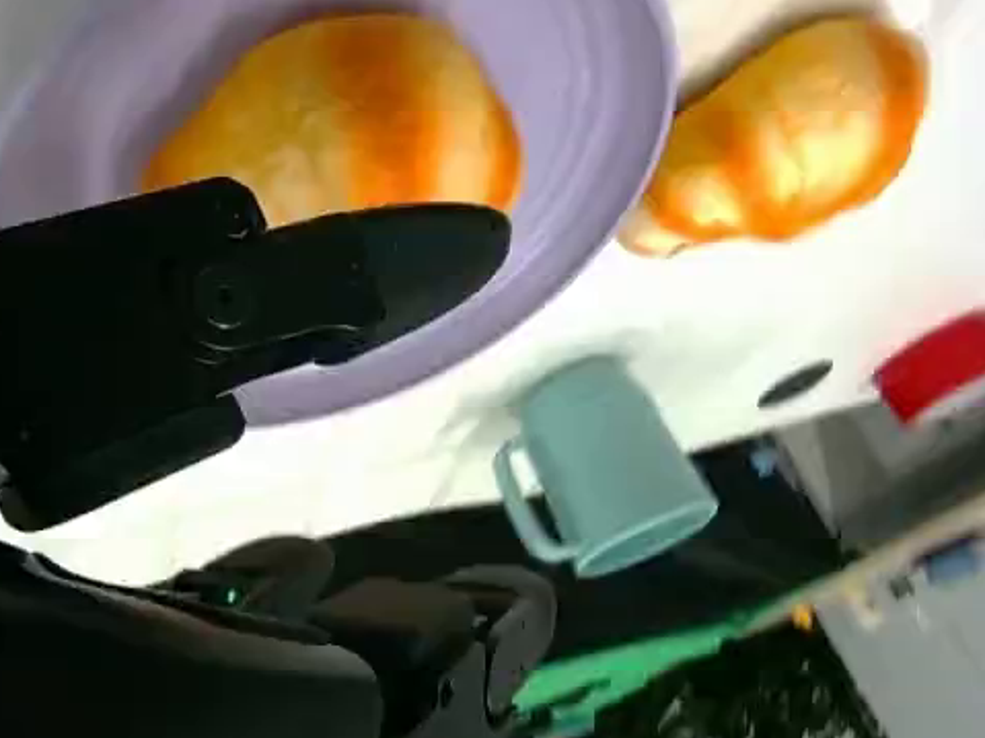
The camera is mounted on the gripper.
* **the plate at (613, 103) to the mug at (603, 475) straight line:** 19.7 centimetres
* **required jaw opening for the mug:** 9.6 centimetres
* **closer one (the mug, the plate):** The plate
